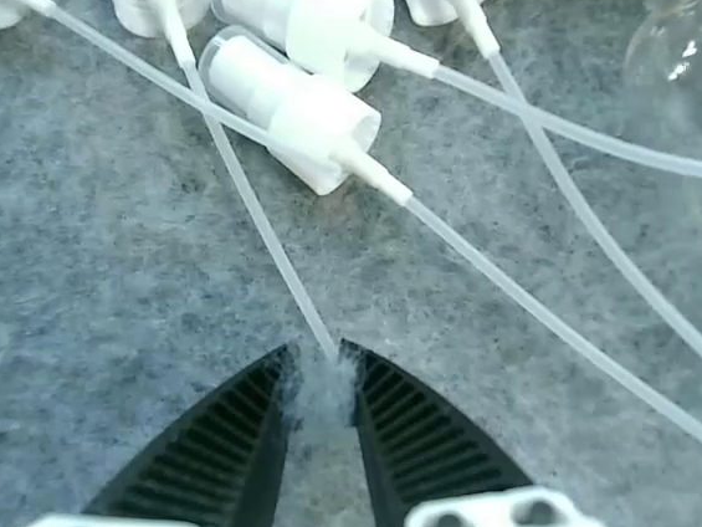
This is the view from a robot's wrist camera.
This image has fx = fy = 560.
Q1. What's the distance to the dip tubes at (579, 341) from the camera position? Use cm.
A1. 13.3 cm

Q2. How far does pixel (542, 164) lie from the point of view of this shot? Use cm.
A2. 13.8 cm

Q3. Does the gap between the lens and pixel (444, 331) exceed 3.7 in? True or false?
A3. true

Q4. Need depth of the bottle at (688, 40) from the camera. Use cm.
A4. 14.1 cm

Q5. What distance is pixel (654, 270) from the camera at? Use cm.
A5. 13.5 cm

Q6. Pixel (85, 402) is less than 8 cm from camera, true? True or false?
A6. false

